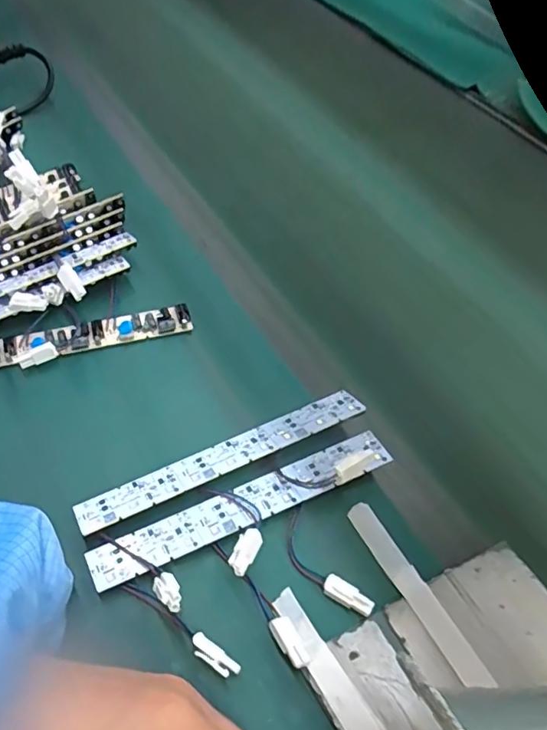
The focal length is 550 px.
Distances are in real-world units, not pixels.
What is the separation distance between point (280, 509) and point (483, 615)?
0.120 m

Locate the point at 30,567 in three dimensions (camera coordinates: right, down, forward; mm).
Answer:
(-110, 92, 223)

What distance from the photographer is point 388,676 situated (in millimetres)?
287

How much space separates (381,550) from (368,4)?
1262 millimetres

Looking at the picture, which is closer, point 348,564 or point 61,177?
point 348,564

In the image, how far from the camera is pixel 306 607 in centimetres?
30.2

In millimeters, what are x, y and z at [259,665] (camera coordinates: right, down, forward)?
(-10, 158, 279)

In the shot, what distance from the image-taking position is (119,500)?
12.13 inches

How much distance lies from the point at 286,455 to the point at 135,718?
0.585ft

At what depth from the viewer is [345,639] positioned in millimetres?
293

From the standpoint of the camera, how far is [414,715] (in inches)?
10.97

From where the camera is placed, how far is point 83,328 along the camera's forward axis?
0.379 metres

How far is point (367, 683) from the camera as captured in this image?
282mm

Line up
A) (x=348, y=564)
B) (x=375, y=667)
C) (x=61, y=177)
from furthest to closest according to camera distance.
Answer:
(x=61, y=177) → (x=348, y=564) → (x=375, y=667)

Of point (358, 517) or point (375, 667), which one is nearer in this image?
point (375, 667)

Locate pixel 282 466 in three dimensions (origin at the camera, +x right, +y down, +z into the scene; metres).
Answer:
(0.001, 0.065, 0.342)

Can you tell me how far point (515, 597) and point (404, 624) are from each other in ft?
0.219

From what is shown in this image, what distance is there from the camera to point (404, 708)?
0.916ft

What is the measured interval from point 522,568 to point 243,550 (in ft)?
0.540

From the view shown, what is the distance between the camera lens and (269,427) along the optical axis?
13.94 inches

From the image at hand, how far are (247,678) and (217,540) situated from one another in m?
0.071

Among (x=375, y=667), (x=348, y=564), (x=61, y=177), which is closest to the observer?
(x=375, y=667)
